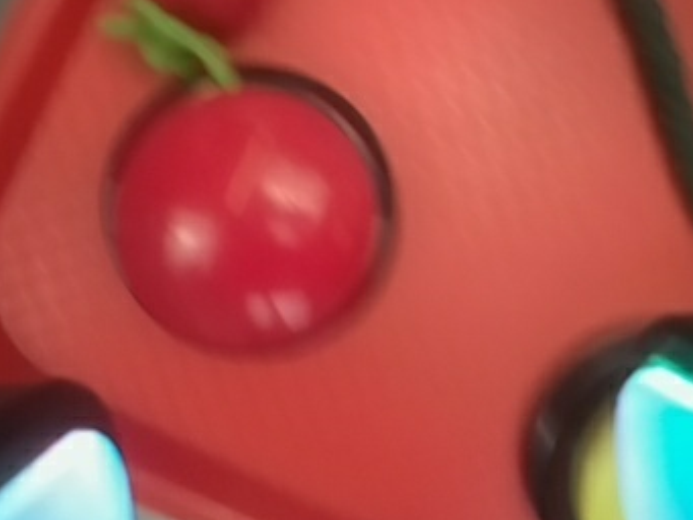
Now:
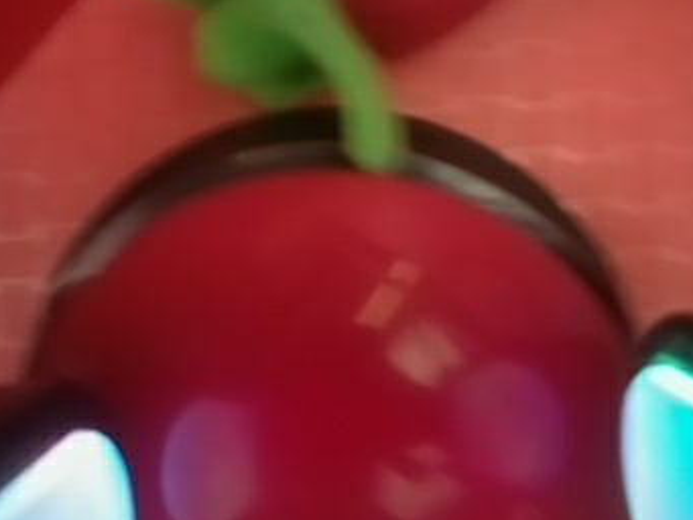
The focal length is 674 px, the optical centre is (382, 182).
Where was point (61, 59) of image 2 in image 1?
[76, 76]
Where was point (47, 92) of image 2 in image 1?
[73, 93]
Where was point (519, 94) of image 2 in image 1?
[295, 36]
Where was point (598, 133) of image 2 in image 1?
[338, 44]
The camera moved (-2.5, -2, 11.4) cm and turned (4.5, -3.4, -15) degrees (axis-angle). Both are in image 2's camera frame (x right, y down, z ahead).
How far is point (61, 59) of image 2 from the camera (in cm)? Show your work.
Match in image 1: (76, 76)
Lens distortion: small
Without the rotation = (76, 76) rotated by (-4.5, 3.4, 15) degrees = (156, 63)
Disparity in x = 156 - 61 = 95 px
Pixels from centre = 156 - 382 = -226 px
Depth = (focal length * move right - pixels from centre * move ahead) / disparity = (674 * (-2.5) - (-226) * 11.4) / 95 = (-1685 - (-2576.4)) / 95 = 891.4 / 95 = 9.4 cm
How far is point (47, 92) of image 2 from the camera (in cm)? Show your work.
Match in image 1: (73, 93)
Lens distortion: small
Without the rotation = (73, 93) rotated by (-4.5, 3.4, 15) degrees = (148, 78)
Disparity in x = 148 - 47 = 101 px
Pixels from centre = 148 - 382 = -234 px
Depth = (focal length * move right - pixels from centre * move ahead) / disparity = (674 * (-2.5) - (-234) * 11.4) / 101 = (-1685 - (-2667.6)) / 101 = 982.6 / 101 = 9.7 cm
